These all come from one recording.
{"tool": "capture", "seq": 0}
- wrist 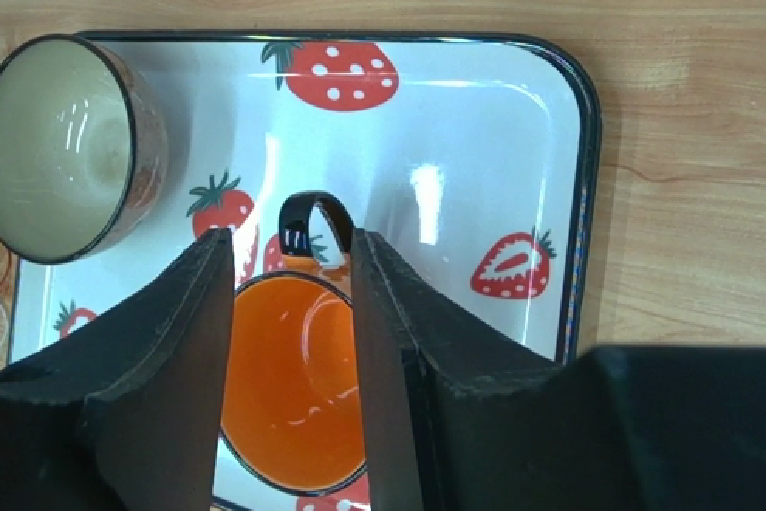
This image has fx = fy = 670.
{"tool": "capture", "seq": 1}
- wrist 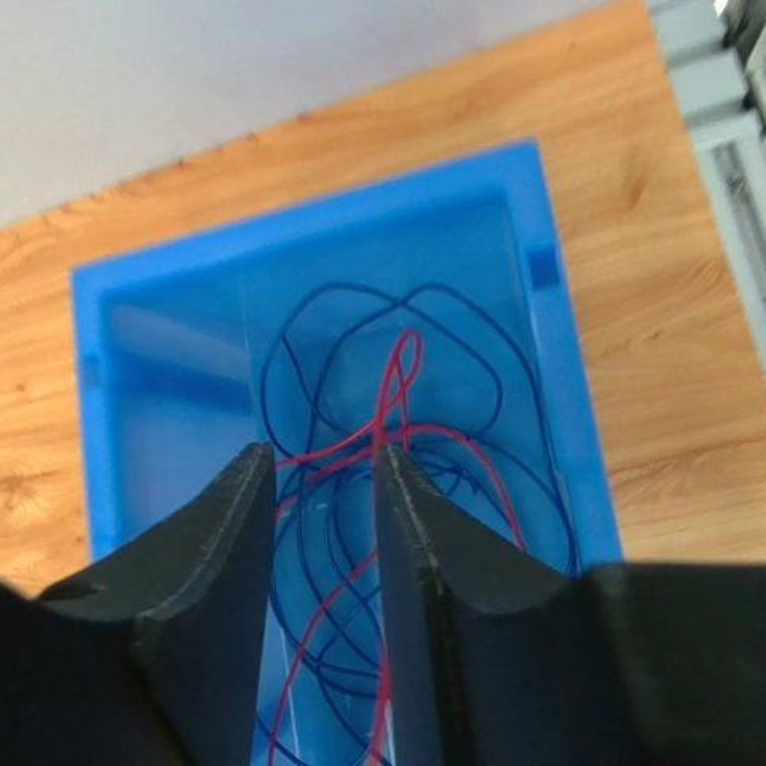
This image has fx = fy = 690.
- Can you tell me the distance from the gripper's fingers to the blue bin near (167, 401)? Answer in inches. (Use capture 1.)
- 4.6 in
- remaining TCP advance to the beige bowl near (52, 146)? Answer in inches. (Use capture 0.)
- 7.8 in
